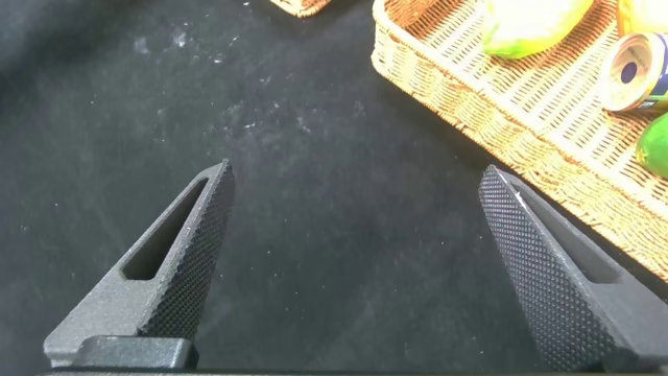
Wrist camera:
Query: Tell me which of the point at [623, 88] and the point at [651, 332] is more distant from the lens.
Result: The point at [623, 88].
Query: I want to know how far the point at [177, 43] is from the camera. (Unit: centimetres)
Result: About 41 cm.
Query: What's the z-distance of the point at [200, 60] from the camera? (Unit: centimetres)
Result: About 40 cm.
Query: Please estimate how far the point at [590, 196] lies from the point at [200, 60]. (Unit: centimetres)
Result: About 42 cm.
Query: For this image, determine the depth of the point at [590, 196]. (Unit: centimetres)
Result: About 27 cm.
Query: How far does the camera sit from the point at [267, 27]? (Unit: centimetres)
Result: About 41 cm.
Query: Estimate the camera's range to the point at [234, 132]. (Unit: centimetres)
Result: About 36 cm.
